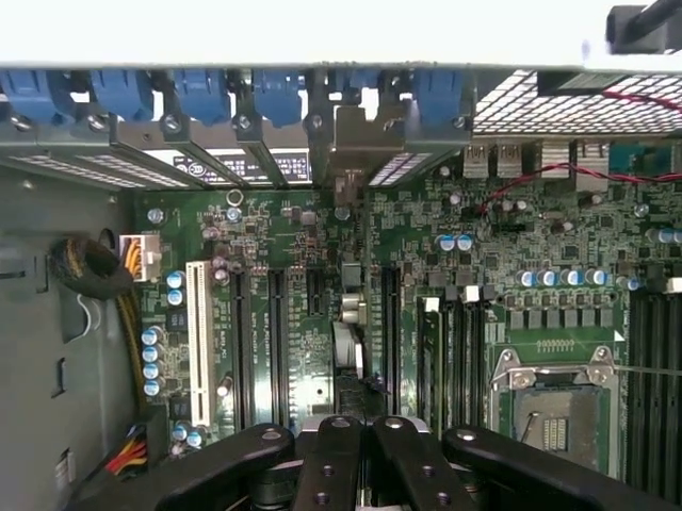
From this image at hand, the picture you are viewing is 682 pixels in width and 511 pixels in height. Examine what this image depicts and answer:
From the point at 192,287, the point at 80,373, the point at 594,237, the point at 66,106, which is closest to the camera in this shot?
the point at 66,106

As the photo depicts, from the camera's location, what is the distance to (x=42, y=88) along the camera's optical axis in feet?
0.331

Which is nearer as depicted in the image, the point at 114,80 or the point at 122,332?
the point at 114,80

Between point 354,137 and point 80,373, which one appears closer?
point 354,137

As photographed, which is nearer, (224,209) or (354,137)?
(354,137)

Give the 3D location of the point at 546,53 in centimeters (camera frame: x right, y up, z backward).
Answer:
(3.9, 4.0, -7.9)

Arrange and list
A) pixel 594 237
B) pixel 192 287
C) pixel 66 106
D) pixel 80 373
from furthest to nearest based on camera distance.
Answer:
pixel 594 237 → pixel 192 287 → pixel 80 373 → pixel 66 106

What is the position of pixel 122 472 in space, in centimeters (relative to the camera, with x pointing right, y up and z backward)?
(-10.0, -9.7, -19.0)

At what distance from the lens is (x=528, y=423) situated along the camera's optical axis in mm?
236

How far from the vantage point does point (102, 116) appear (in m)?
0.113

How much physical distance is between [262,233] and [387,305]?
78 mm

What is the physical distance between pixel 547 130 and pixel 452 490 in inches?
6.58

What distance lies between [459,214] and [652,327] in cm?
13.0

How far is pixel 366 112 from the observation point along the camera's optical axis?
0.382 ft

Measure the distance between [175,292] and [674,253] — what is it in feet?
0.916

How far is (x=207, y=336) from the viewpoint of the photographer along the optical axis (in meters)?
0.218

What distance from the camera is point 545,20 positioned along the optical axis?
0.260 ft

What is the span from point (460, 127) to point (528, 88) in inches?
1.06

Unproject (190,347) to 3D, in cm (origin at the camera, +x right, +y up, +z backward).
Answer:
(-7.8, -4.5, -21.7)

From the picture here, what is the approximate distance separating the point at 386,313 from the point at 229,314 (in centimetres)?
8.5

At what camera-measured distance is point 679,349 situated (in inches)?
9.45

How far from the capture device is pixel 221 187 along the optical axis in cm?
22.2

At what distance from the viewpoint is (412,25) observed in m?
0.078
